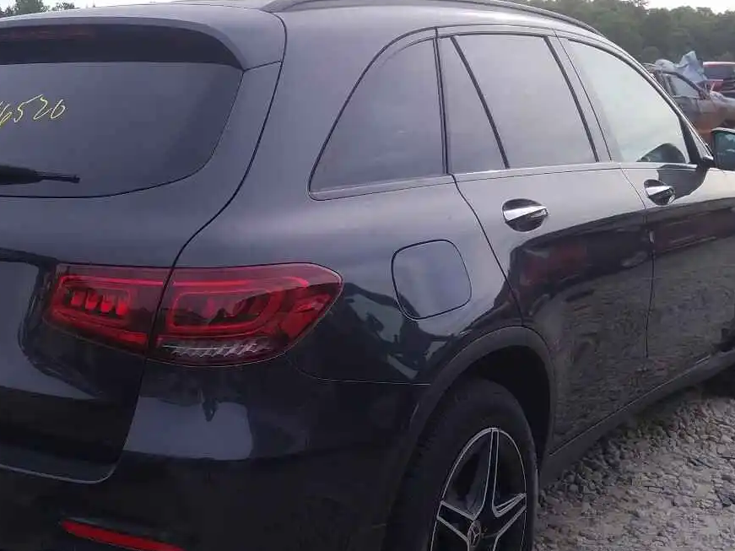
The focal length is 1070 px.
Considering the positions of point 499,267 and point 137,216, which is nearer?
point 137,216

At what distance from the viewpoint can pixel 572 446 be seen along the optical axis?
11.3 ft

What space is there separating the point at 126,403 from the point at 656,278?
226 centimetres

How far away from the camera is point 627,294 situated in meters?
3.57

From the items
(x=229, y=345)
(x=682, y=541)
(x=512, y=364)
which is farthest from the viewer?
(x=682, y=541)

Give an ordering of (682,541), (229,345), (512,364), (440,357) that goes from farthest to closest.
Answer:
(682,541) → (512,364) → (440,357) → (229,345)

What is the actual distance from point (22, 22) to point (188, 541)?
1.46 m

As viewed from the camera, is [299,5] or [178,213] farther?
[299,5]

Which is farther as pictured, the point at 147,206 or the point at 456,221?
the point at 456,221

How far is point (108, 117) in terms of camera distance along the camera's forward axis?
242cm

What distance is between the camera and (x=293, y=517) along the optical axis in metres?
2.18

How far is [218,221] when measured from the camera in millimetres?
2169

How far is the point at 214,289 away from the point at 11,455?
0.59m

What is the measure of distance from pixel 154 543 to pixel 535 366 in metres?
1.33

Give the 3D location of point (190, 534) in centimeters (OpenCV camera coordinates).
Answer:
(-35, 51, 209)

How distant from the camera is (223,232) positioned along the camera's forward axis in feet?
7.07

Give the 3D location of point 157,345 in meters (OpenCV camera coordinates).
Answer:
(-0.41, 0.14, 2.09)

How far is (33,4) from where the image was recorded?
16372mm

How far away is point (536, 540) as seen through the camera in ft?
11.8

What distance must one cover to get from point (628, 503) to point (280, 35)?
239cm

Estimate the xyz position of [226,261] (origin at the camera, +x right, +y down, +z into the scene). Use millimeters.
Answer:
(-280, -27, 2117)

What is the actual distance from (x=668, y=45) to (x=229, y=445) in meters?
58.1

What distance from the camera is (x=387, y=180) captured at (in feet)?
8.62
